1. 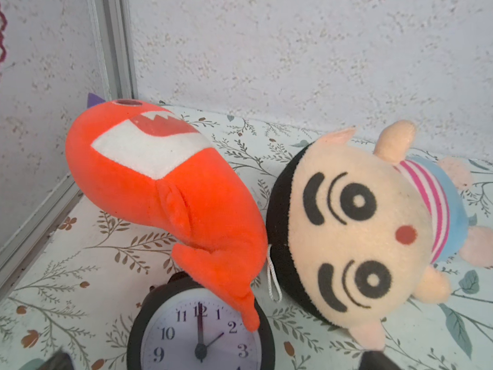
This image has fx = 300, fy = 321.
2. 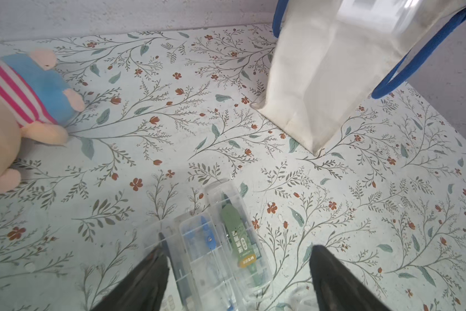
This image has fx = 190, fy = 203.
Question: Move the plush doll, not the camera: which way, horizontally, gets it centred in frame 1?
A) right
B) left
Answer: B

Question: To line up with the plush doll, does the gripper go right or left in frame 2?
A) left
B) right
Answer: A

